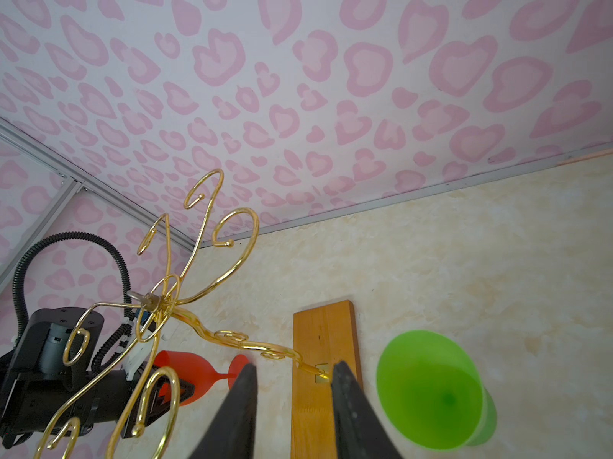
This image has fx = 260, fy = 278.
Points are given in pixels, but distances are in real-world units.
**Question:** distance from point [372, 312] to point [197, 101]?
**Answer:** 0.476 m

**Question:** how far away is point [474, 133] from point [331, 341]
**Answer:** 0.391 m

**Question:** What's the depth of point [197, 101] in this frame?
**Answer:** 0.467 m

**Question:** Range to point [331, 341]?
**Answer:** 0.438 m

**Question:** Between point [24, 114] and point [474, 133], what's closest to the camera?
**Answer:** point [474, 133]

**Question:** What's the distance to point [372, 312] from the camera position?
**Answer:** 0.447 m

